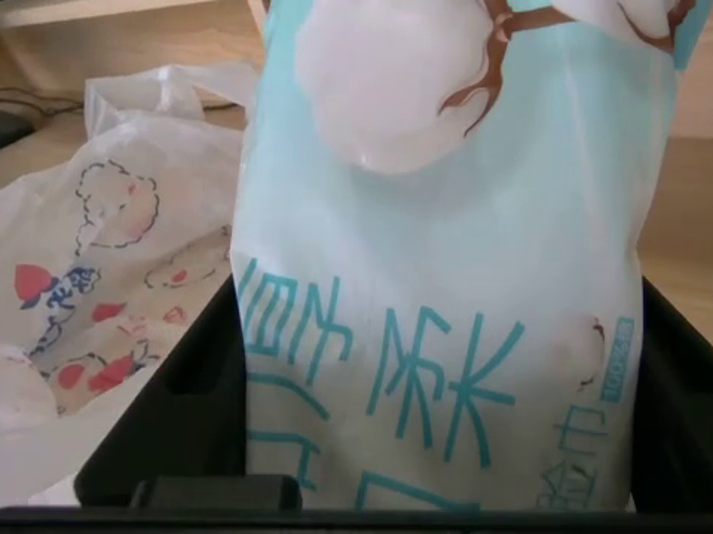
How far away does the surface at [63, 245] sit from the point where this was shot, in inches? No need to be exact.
14 inches.

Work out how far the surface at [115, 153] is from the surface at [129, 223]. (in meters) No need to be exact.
0.05 meters.

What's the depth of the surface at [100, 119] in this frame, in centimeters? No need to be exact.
37 centimeters.

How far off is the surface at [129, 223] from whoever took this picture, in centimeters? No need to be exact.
36 centimeters.

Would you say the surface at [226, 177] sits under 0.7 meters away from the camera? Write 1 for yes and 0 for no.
1

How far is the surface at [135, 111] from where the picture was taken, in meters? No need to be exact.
0.36 meters.

